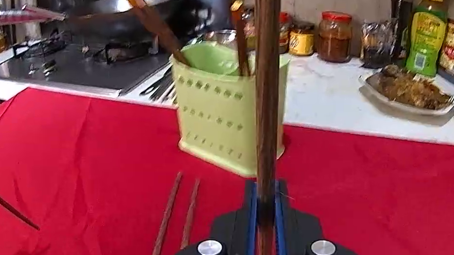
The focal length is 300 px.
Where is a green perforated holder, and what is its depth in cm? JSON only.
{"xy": [215, 102], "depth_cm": 35.3}
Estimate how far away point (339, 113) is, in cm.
54.1
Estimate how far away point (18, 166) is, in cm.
34.8
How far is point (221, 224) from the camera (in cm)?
9.1
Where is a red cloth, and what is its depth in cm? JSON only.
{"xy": [91, 169], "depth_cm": 36.4}
